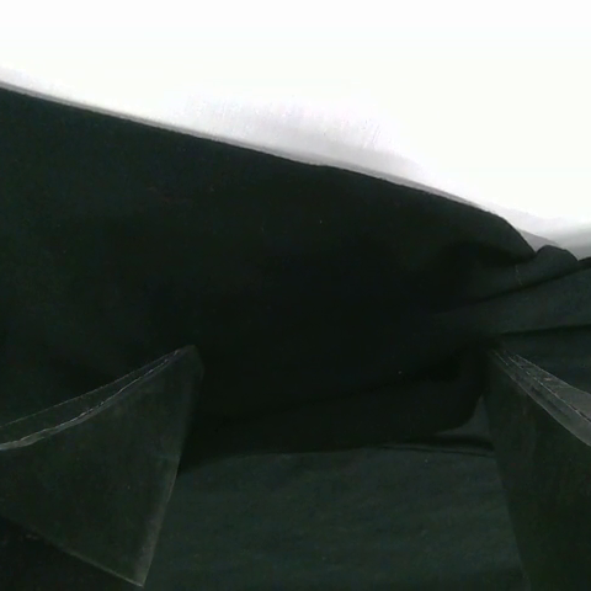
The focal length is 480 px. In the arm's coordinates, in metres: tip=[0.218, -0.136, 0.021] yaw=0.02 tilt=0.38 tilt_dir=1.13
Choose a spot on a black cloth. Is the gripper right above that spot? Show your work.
Black cloth: pixel (276, 283)
Spot straight below the gripper: (337, 345)
Gap right in the picture ≈ -0.017 m
Gap up in the picture ≈ 0.022 m
Picture right, in the arm's axes = (cos(yaw), sin(yaw)) = (cos(0.02), sin(0.02)) = (1.000, 0.020)
Picture up, in the arm's axes = (-sin(yaw), cos(yaw)) = (-0.020, 1.000)
Move = gap right · picture right + gap up · picture up = -0.017 · (1.000, 0.020) + 0.022 · (-0.020, 1.000) = (-0.017, 0.022) m
Goal = tip + move = (0.218, -0.136) + (-0.017, 0.022) = (0.201, -0.114) m
Length of the move = √((-0.017)² + 0.022²) = 0.028 m
Lined up (within 0.02 m)? 0.028 ≥ 0.02, so no
